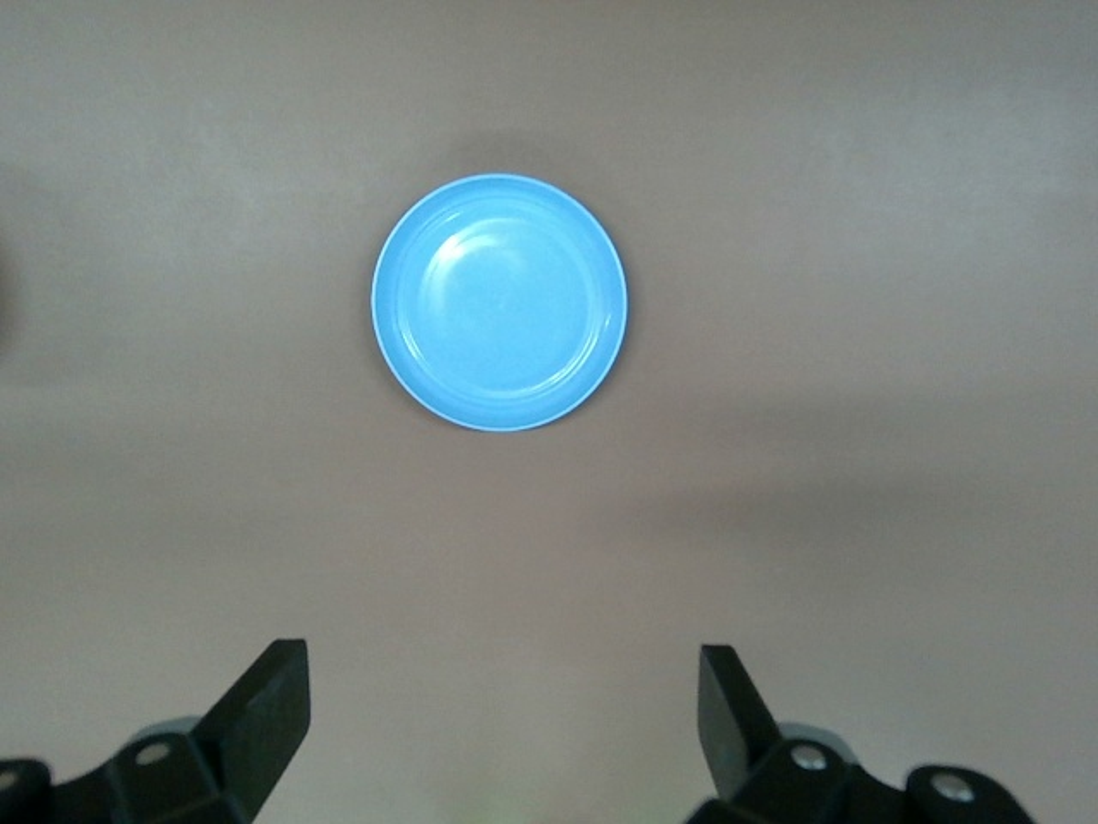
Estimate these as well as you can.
the light-blue plate at column 501, row 308 span across: 20.1 cm.
